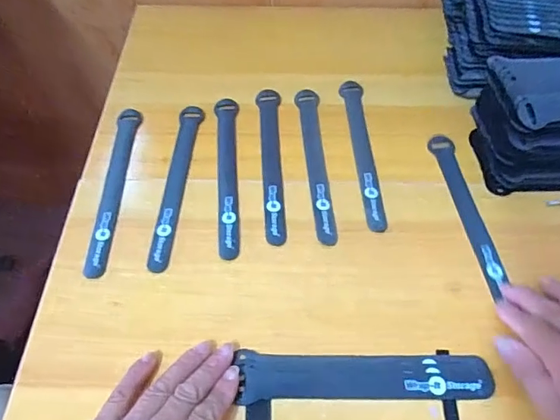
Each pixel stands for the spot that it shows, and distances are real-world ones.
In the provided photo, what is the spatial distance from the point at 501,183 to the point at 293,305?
23.8cm

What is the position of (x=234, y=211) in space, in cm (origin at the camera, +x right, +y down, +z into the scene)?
(-4.3, 0.2, 44.5)

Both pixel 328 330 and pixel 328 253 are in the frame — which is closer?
pixel 328 330

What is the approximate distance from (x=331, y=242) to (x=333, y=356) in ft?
0.340

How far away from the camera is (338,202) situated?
0.451 metres

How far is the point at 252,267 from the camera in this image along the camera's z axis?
0.416 m

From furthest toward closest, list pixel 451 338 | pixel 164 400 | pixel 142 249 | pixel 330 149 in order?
pixel 330 149 > pixel 142 249 > pixel 451 338 > pixel 164 400

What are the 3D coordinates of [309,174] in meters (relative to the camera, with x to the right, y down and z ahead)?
(0.030, -0.036, 0.470)

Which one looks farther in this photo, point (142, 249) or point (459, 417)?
point (142, 249)

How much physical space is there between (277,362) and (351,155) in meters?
0.225

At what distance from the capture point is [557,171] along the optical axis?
1.453 feet

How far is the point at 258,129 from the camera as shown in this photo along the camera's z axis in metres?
0.504

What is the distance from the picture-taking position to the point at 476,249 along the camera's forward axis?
1.387 ft

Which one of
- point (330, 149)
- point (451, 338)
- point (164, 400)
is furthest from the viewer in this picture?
point (330, 149)

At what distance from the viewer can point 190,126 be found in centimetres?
50.6

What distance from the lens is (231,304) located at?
39.6cm

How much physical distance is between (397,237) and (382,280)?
1.85 inches

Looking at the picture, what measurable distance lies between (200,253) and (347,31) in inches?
15.47

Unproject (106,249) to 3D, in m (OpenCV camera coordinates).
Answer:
(-0.158, 0.036, 0.425)

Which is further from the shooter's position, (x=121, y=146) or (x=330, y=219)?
(x=121, y=146)

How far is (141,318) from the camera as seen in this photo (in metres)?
0.390

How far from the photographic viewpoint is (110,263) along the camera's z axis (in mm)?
417

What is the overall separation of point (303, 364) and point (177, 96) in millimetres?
333
